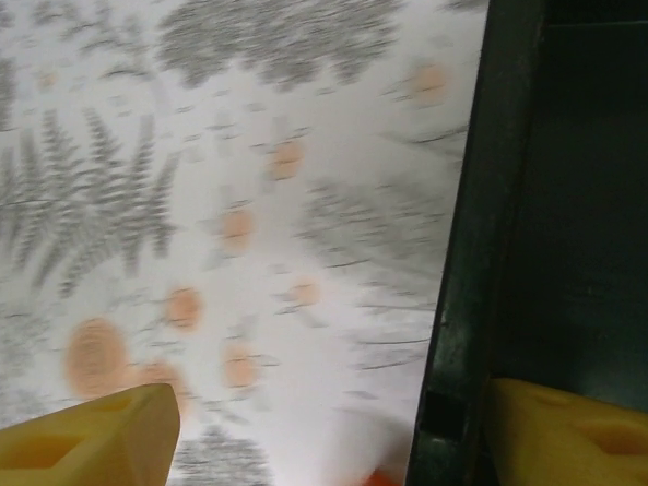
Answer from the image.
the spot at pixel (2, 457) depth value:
6.4 centimetres
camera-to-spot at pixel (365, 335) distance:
15.6 centimetres
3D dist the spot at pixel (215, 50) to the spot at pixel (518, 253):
15.9 centimetres
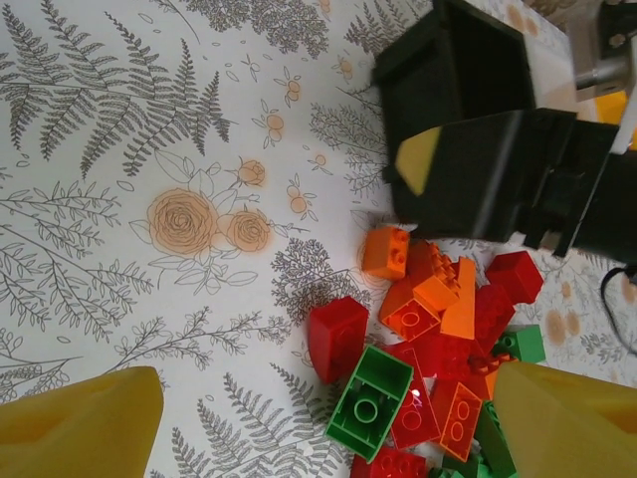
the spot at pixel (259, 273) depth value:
24.8 centimetres
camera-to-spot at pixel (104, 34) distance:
22.3 centimetres
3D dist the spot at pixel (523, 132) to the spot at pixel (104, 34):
23.4 centimetres
